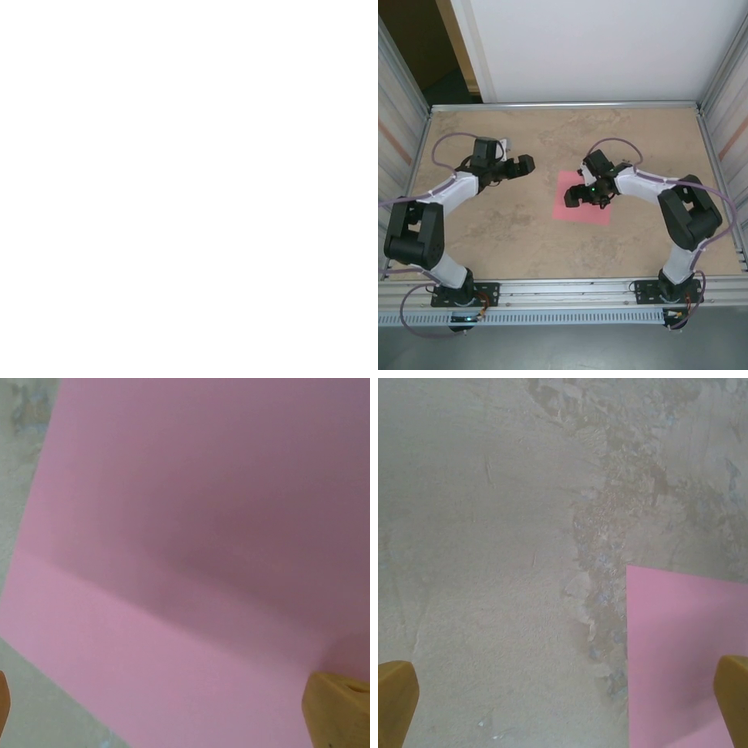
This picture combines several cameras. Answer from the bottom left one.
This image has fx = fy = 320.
**What horizontal-and-vertical displacement aligns the gripper with the sheet at (x=220, y=540)?
(A) left: 2.0 cm / up: 3.5 cm
(B) right: 2.0 cm / down: 3.5 cm
(C) right: 2.0 cm / up: 3.5 cm
(D) left: 2.0 cm / down: 3.5 cm**
(C) right: 2.0 cm / up: 3.5 cm

**How far to go forward till I'm level with the sheet at (x=220, y=540)?
(A) 2.7 cm
(B) 1.3 cm
(C) 0.6 cm**
(A) 2.7 cm

